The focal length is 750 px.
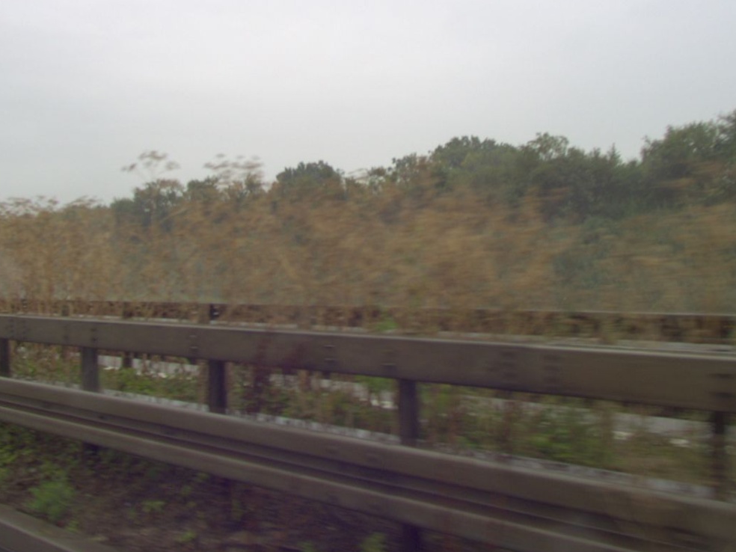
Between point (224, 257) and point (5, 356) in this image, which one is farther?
point (5, 356)

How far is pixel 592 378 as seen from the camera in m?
2.82

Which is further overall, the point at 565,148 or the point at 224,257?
the point at 565,148

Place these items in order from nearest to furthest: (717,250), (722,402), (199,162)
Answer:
(722,402) → (717,250) → (199,162)

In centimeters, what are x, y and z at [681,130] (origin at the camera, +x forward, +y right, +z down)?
(2781, 1108, -506)

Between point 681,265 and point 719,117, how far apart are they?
28.4 m

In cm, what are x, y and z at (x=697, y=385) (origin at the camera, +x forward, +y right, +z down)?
(261, 109, 35)

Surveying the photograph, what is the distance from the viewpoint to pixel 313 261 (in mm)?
4856

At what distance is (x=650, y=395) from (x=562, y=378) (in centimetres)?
30

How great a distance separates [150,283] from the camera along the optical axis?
5045 millimetres

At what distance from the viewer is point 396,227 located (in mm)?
4509

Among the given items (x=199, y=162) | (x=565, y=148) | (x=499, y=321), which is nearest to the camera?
(x=499, y=321)

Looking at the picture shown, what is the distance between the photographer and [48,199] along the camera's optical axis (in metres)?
6.23

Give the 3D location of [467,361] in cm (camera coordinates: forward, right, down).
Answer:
(363, 47, 39)

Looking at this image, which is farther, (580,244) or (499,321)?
(499,321)

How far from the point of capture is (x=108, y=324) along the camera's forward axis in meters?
4.53

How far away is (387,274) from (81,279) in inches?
138

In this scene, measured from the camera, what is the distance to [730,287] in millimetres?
2950

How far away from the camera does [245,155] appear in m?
4.84

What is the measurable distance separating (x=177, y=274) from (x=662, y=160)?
1009 inches

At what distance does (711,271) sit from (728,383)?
1.49 ft

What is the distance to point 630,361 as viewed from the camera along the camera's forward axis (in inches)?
108

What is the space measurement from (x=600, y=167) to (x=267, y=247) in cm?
2708
